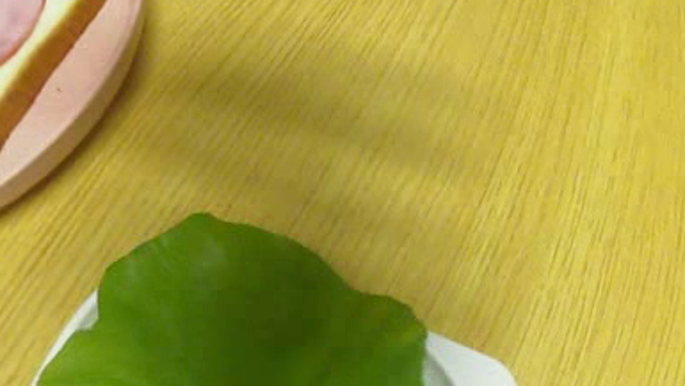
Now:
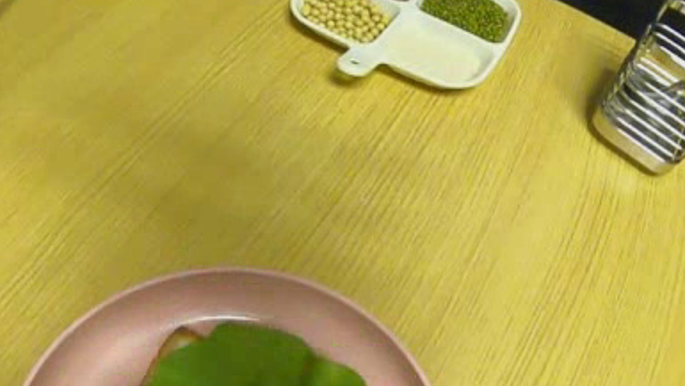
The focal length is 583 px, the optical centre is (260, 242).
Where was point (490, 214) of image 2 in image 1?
out of view
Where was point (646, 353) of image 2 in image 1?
out of view
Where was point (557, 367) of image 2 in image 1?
out of view
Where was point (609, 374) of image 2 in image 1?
out of view
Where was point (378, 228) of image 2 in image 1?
out of view
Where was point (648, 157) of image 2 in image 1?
out of view
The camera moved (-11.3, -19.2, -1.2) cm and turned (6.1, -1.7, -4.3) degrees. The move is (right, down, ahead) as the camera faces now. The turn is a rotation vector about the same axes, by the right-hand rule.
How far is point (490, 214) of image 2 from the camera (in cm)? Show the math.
Same point in image 1: out of view, so can't triangulate
Depth by eye ≈ 32.5 cm
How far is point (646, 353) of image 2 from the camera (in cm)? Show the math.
Same point in image 1: out of view, so can't triangulate
Depth by eye ≈ 27.7 cm
